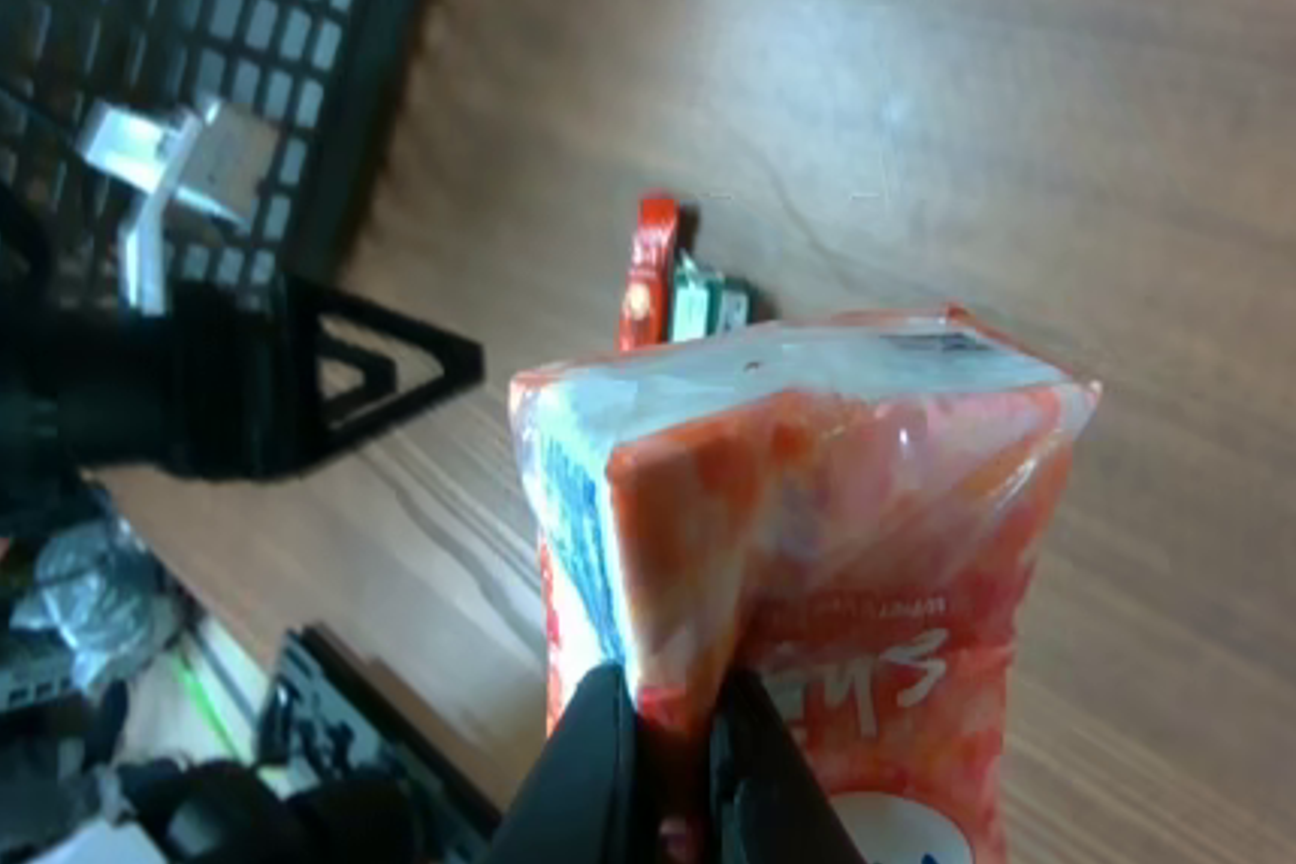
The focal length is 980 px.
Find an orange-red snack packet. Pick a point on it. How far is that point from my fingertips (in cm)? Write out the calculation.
Where the fingertips would meet: at (674, 713), depth ≈ 9.5 cm
Orange-red snack packet: at (796, 475), depth ≈ 9.0 cm
Ahead = object depth - fingertip depth = 9.0 - 9.5 = -0.5 cm
Right of the fingertips ≈ 1.1 cm
Down from the fingertips ≈ -2.4 cm
Distance = sqrt(ahead^2 + right^2 + down^2) = sqrt((-0.5)^2 + 1.1^2 + (-2.4)^2) = 2.7 cm
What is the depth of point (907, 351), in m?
0.110
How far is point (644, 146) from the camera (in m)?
0.501
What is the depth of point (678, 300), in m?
0.463
